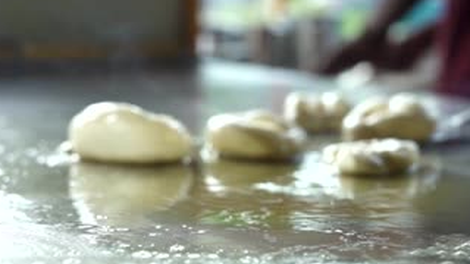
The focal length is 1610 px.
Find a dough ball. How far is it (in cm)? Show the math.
Location: (128, 135)
Edge pixels: (68, 129), (191, 143)
Apparent span = √((191 - 68)² + (143 - 129)²) = 124 px
Physical span ≈ 8.0 cm
Depth = focal length × physical span / apparent span = 1610 × 8.0 / 124 = 103.9 cm
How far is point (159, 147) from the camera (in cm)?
103.6
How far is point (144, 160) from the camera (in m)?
1.035
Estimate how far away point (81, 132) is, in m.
1.046
